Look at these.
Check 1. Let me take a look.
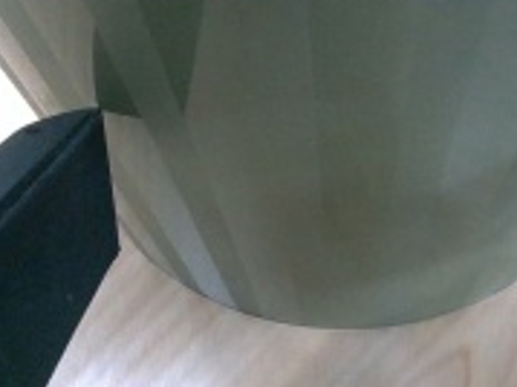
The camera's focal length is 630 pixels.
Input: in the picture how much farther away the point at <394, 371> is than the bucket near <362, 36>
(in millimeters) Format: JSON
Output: {"value_mm": 72}
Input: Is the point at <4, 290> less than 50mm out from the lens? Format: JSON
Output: {"value": false}
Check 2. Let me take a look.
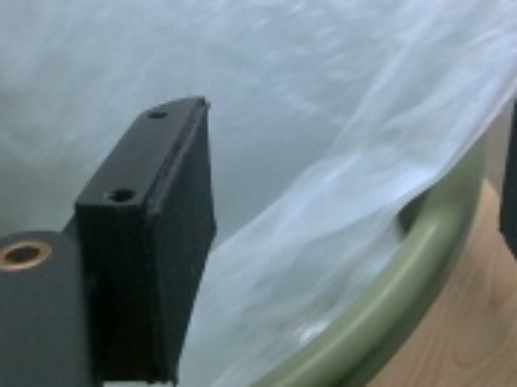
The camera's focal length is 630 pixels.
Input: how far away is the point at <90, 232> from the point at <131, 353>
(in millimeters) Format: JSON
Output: {"value_mm": 18}
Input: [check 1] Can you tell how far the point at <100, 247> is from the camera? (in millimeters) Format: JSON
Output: {"value_mm": 97}
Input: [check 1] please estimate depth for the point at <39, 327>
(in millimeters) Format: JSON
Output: {"value_mm": 81}
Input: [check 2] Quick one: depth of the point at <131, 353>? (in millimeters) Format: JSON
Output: {"value_mm": 85}
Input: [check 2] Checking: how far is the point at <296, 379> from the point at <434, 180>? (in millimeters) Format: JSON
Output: {"value_mm": 52}
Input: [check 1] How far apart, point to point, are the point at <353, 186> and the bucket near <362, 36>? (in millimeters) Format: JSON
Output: {"value_mm": 33}
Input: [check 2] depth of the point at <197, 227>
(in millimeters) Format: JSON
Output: {"value_mm": 101}
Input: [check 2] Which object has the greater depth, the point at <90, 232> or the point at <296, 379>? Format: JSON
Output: {"value": "point at <296, 379>"}
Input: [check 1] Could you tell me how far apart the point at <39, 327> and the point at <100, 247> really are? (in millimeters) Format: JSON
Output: {"value_mm": 18}
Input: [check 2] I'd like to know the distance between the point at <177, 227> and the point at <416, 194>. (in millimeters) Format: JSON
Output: {"value_mm": 62}
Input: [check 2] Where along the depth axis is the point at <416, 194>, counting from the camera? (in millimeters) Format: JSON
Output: {"value_mm": 132}
